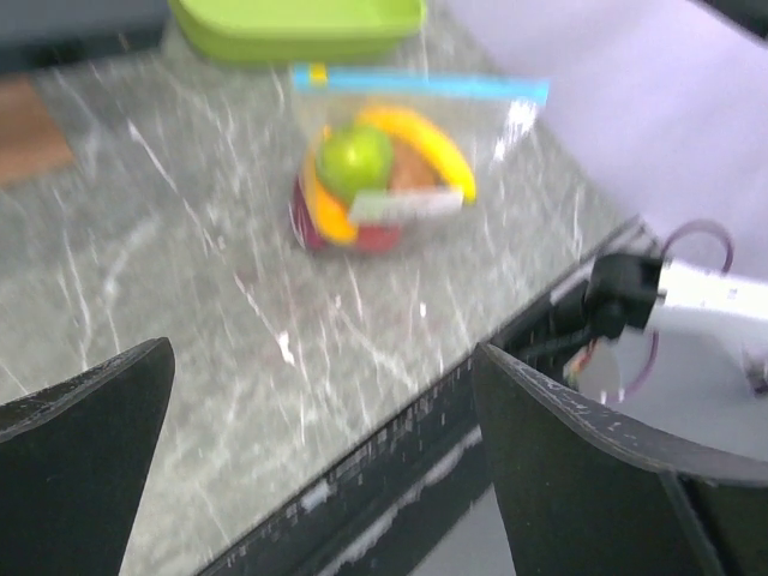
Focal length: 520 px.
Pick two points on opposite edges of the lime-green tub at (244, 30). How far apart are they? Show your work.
Real span ≈ 31.1 cm
Opposite edges: (184, 31), (417, 31)
Span in the image = 417 - 184 = 233 px
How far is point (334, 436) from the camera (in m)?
0.52
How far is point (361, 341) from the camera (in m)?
0.57
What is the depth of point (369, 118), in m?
0.48
